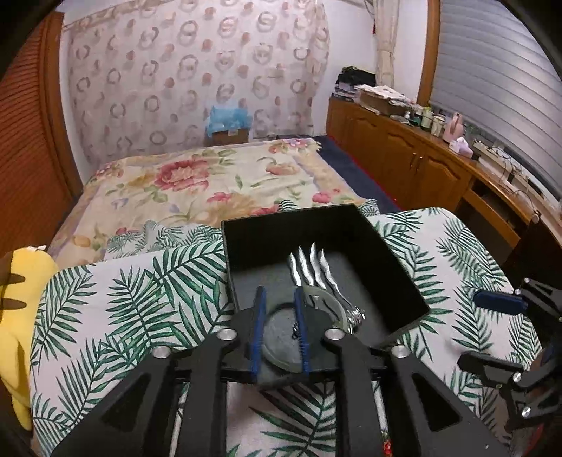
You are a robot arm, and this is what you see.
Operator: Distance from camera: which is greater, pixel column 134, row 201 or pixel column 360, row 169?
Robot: pixel column 360, row 169
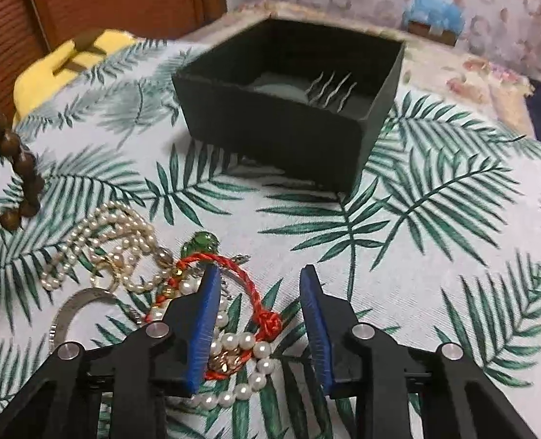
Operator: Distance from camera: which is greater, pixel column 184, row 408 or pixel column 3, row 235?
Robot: pixel column 3, row 235
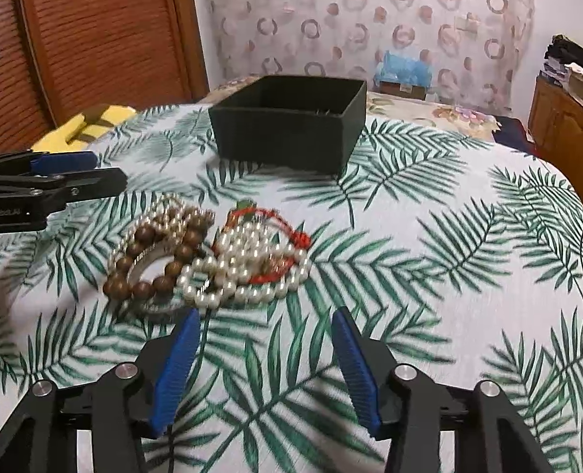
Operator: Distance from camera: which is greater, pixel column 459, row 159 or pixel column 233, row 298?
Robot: pixel column 459, row 159
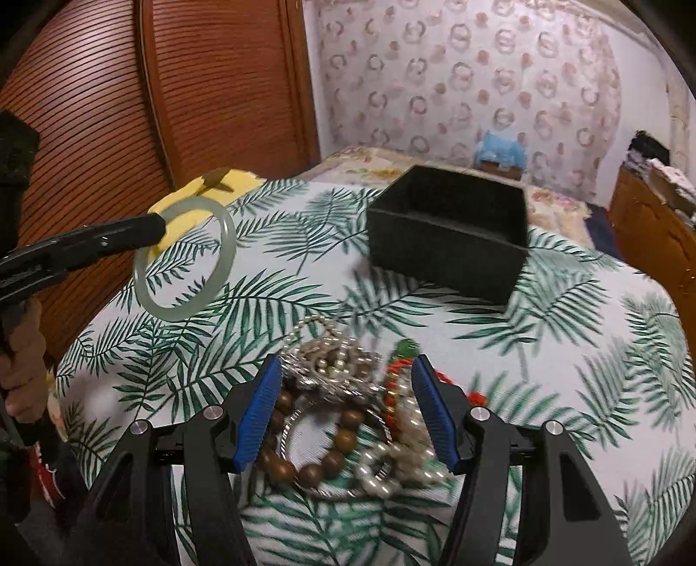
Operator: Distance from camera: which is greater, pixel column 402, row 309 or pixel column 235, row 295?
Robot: pixel column 235, row 295
